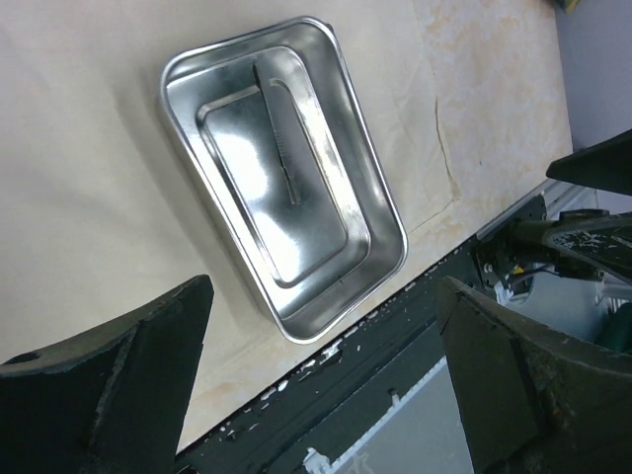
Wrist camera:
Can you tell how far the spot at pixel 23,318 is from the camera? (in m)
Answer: 0.244
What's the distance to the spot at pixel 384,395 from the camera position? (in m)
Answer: 0.437
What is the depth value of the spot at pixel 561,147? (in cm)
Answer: 66.6
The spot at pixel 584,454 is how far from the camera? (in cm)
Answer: 6.7
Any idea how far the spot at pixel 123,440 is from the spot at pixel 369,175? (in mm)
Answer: 315
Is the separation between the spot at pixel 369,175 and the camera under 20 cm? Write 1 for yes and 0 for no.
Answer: 0
